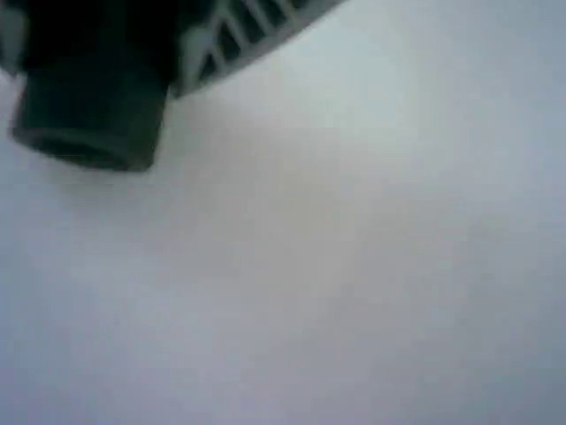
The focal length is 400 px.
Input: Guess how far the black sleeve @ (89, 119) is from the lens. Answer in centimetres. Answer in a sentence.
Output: The black sleeve @ (89, 119) sits 7.9 cm from the camera.
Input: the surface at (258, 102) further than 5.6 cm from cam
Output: Yes.
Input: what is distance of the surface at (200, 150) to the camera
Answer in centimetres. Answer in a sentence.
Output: The picture puts the surface at (200, 150) at a depth of 14.3 cm.
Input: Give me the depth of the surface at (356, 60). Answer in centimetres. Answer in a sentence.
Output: Looking through the camera, the surface at (356, 60) is about 13.2 cm away.
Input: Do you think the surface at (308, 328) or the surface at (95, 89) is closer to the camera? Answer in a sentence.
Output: Measured from the camera, the closer of the surface at (308, 328) and the surface at (95, 89) is the surface at (95, 89).
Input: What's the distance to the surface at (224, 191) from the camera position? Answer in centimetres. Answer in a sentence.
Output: As far as I can tell, the surface at (224, 191) is 14.7 cm from the camera.
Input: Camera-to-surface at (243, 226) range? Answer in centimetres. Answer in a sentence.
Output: Seen from the camera, the surface at (243, 226) lies at a depth of 15.1 cm.
